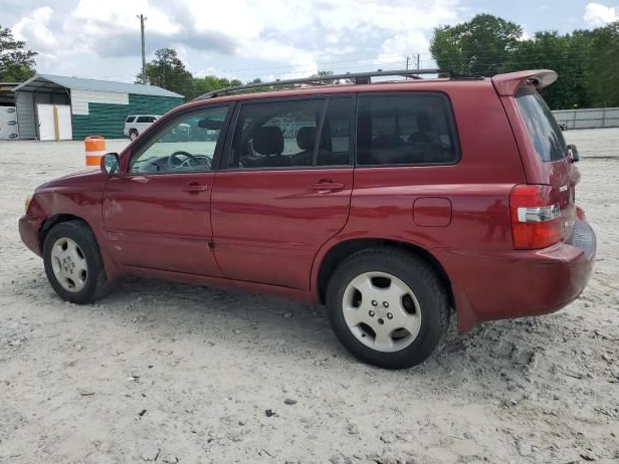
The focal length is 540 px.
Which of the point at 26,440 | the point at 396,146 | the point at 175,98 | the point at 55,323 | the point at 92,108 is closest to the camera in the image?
the point at 26,440

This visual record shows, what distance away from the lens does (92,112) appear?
38.9 m

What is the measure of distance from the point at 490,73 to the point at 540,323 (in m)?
1.87

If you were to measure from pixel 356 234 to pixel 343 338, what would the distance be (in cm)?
70

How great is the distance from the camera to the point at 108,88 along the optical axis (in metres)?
39.6

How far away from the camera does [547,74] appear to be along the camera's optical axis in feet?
11.5

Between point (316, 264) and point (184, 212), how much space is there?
1.12 m

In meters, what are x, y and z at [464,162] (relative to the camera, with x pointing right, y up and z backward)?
(0.87, 0.39, -3.05)

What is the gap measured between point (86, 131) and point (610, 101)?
5435 cm

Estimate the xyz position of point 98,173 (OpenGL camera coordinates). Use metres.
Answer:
(-1.74, 0.49, -4.50)

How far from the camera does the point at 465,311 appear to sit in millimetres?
3140

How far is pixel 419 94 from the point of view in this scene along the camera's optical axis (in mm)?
3282

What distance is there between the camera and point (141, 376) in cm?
336

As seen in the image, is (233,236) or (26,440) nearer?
(26,440)

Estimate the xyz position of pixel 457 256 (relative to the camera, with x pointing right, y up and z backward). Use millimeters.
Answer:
(831, -138, -3049)

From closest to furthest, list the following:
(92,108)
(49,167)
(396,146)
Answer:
(396,146) < (49,167) < (92,108)

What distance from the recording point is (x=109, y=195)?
172 inches

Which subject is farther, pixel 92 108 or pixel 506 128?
pixel 92 108

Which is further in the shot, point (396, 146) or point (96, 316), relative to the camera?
point (96, 316)

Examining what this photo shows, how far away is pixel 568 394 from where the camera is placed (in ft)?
10.1

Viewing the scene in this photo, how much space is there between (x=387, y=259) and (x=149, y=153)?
218cm

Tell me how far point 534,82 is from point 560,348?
5.80 feet

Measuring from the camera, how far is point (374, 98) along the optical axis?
3416mm
